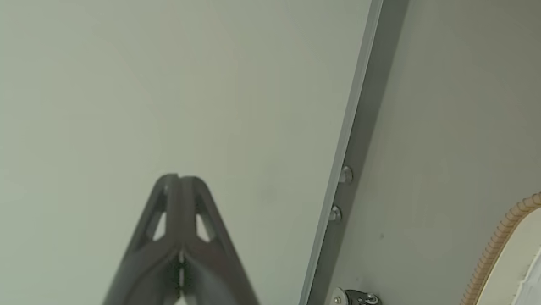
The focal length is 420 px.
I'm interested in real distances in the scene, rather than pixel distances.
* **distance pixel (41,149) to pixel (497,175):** 688 millimetres
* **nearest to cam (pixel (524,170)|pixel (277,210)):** pixel (524,170)
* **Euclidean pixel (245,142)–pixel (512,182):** 395 millimetres
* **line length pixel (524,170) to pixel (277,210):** 417 millimetres
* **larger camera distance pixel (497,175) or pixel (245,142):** pixel (245,142)
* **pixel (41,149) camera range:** 652 millimetres
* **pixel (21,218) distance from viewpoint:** 682 millimetres
